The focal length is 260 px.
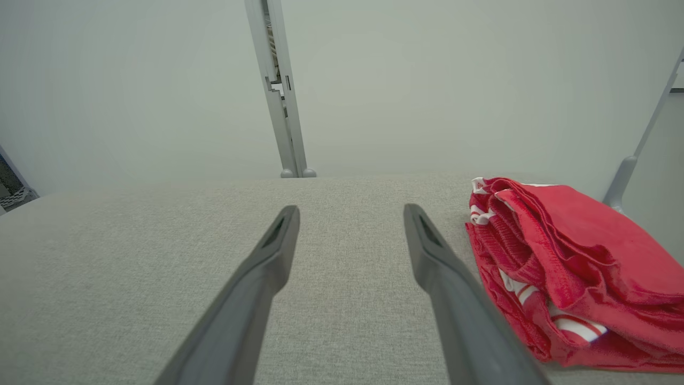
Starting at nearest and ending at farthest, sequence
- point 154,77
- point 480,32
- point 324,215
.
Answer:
point 324,215 → point 480,32 → point 154,77

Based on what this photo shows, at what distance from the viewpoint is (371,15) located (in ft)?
1.93

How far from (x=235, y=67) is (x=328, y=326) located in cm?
67.0

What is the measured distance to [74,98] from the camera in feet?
2.44

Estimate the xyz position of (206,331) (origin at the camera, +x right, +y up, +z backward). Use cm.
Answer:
(-3.1, -3.3, -6.1)

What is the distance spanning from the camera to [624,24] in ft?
1.81

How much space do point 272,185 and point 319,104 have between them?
1.087 ft

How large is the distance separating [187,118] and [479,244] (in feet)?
2.60

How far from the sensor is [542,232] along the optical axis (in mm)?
191

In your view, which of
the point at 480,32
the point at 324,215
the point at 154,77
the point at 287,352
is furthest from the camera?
the point at 154,77

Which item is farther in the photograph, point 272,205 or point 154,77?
point 154,77

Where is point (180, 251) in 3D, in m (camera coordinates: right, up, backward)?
(-0.191, -0.072, -0.316)

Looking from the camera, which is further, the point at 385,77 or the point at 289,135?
the point at 289,135

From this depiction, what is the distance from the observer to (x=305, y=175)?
80.4cm

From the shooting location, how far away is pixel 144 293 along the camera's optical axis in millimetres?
266

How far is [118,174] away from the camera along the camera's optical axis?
0.86 meters

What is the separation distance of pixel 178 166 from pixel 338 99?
0.55 meters

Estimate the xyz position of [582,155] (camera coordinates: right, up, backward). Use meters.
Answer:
(0.666, 0.098, -0.710)

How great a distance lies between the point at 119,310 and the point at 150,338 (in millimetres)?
56

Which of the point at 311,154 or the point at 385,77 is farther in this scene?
the point at 311,154

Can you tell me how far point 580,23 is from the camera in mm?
562

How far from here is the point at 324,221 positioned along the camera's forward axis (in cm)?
34.6

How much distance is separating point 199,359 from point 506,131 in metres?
0.82
